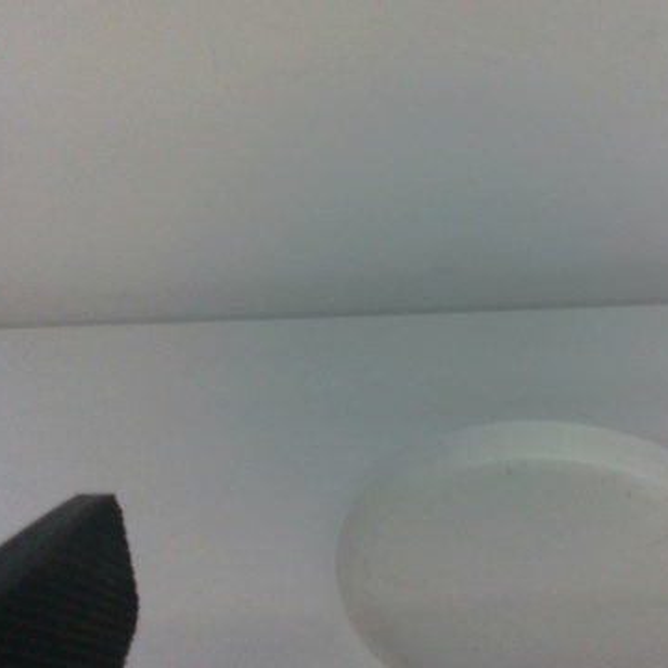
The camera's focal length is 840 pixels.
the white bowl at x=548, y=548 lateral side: right
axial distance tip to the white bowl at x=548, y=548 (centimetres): 21
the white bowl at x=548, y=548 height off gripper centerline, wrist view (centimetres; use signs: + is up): -16
